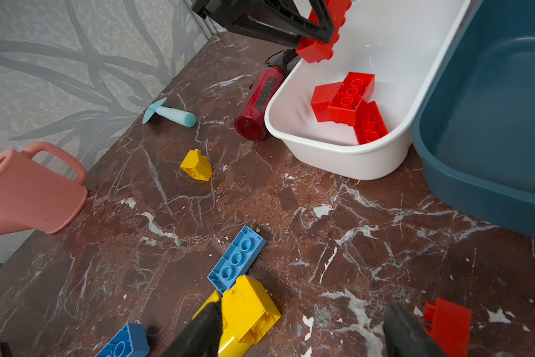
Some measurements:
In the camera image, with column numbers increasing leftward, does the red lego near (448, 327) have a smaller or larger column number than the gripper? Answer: smaller
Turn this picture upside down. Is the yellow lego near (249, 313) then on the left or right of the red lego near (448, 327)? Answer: right
